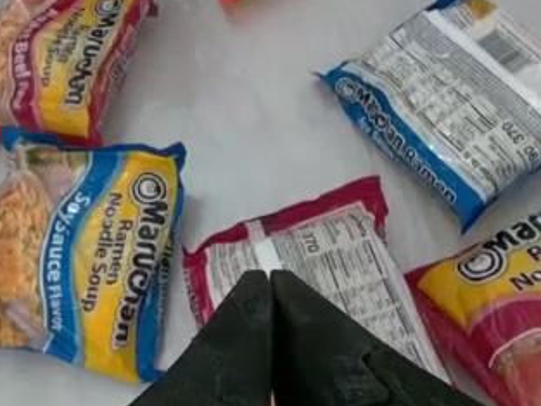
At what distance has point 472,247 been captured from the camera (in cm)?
28.0

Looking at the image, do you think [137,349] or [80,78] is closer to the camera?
[137,349]

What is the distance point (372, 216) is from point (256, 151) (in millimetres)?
92

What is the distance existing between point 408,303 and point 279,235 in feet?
0.23

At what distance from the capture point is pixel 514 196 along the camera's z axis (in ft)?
1.04

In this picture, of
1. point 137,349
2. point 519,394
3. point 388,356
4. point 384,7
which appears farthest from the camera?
point 384,7

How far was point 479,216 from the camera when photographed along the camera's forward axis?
0.31 meters

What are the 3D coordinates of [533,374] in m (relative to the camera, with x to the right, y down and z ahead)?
(0.106, 0.069, 0.235)

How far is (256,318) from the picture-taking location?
8.1 centimetres

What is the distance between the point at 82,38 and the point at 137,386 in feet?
0.70

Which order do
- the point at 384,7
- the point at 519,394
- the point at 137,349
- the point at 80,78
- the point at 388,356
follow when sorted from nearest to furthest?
the point at 388,356 < the point at 519,394 < the point at 137,349 < the point at 80,78 < the point at 384,7

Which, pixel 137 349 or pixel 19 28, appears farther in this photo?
pixel 19 28

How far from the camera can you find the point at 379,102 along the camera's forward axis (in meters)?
0.32

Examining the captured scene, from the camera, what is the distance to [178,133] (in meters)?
0.35

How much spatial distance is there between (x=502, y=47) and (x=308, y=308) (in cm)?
28.1

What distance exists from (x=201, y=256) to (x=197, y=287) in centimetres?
1.7

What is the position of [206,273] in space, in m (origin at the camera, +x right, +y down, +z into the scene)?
(-0.032, 0.035, 0.276)

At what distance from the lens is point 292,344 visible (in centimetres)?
8.4

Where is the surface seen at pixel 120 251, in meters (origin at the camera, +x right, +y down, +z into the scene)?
(-0.080, 0.026, 0.291)

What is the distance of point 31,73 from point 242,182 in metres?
0.15

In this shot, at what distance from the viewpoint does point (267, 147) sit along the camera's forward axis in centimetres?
34.2

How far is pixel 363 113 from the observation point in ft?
1.09

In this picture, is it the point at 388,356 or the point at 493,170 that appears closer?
the point at 388,356
